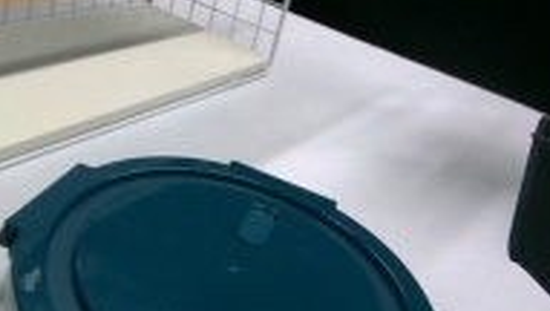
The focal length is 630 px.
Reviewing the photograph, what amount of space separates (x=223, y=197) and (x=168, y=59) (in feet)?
0.928

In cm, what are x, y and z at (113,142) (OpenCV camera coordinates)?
(-10.6, -0.8, 40.2)

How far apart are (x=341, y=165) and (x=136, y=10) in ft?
0.891

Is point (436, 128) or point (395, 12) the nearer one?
point (436, 128)

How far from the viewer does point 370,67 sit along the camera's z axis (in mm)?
670

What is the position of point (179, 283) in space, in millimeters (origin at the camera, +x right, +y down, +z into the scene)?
(-32, 42, 206)

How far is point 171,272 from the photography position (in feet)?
0.686

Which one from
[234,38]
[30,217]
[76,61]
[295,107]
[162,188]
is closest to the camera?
[30,217]

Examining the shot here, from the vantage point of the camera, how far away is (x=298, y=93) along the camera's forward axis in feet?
1.830

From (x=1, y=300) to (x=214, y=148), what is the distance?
0.200 m

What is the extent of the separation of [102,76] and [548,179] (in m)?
0.400

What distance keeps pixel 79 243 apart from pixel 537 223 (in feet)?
0.499

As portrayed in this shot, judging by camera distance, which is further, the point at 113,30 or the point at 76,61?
the point at 113,30

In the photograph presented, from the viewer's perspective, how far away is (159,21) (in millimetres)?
587

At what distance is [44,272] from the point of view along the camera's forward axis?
192 millimetres

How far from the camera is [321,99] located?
1.849 ft

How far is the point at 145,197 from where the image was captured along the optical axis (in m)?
0.241

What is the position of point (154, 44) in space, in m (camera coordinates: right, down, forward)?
(-0.106, -0.097, 0.535)

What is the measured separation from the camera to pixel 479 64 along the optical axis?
3.101ft

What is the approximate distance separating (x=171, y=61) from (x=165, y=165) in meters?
0.261

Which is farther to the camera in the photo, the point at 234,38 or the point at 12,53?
the point at 234,38

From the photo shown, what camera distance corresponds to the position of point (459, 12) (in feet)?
3.083

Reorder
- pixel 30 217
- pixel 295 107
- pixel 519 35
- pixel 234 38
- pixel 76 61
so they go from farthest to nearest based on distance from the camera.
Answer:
pixel 519 35 → pixel 234 38 → pixel 295 107 → pixel 76 61 → pixel 30 217
